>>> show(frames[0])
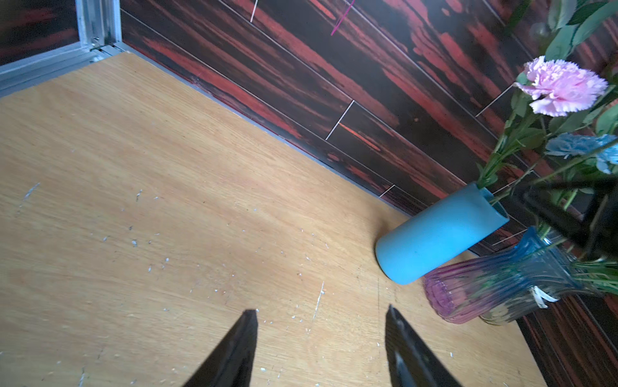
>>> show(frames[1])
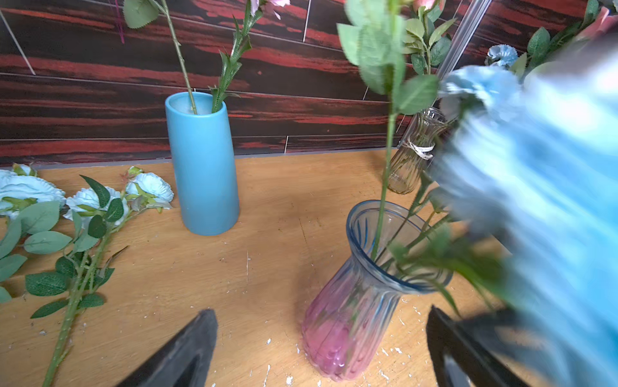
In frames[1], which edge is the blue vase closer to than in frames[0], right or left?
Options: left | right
left
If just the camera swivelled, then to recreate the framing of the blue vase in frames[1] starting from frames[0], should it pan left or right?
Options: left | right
right
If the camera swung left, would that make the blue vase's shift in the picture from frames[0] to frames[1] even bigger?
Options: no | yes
no
